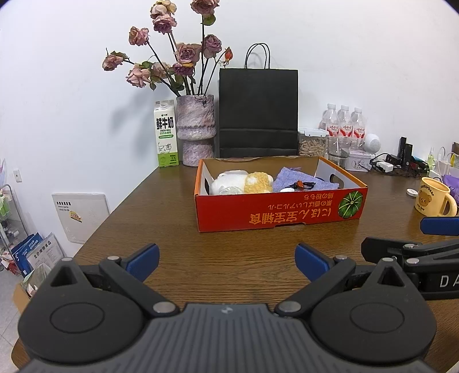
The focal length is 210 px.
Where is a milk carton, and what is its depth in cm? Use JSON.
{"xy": [166, 134], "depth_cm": 70.3}
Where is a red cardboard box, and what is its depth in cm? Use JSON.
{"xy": [275, 214], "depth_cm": 36.0}
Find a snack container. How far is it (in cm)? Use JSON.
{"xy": [312, 141], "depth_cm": 67.3}
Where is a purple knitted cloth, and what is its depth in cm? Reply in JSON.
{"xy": [297, 177], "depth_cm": 47.9}
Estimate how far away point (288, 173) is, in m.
0.491
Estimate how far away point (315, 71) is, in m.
0.668
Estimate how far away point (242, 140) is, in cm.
68.3
